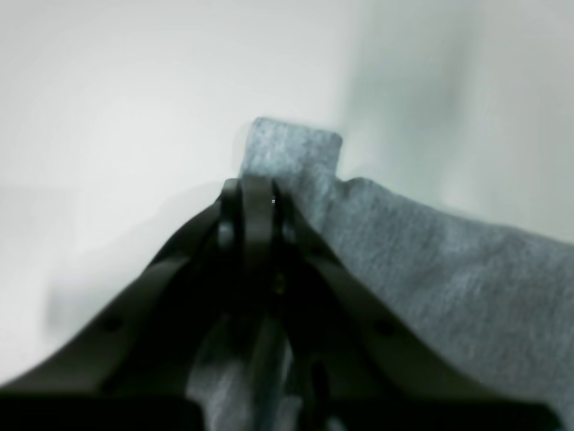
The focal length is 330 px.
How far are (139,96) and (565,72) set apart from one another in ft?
0.61

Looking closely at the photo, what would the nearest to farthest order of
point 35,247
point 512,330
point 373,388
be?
1. point 373,388
2. point 35,247
3. point 512,330

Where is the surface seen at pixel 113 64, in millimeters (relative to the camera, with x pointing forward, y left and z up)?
(112, 63, 55)

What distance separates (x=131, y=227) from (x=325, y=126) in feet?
0.28

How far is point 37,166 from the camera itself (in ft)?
0.35

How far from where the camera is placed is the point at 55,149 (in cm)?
10.8

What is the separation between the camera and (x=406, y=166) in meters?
0.14

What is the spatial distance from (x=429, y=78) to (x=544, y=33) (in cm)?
6.2

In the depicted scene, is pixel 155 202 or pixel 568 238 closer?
pixel 155 202

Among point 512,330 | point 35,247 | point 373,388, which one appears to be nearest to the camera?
point 373,388

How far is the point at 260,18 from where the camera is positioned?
0.12 metres

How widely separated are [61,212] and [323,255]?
0.09m

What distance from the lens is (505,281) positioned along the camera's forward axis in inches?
5.94

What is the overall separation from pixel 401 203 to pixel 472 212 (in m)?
0.03

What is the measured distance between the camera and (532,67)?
15.4 cm

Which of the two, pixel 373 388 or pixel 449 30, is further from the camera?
pixel 449 30

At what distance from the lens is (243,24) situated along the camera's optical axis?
0.12 meters

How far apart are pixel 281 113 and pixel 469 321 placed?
11.5 centimetres

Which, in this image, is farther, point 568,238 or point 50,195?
point 568,238

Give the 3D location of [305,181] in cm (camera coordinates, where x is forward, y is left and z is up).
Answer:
(12.6, -0.7, 1.3)

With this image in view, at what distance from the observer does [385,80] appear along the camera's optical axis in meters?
0.14

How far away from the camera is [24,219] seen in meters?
0.10

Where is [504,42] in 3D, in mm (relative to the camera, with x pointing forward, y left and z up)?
(150, -94, 75)
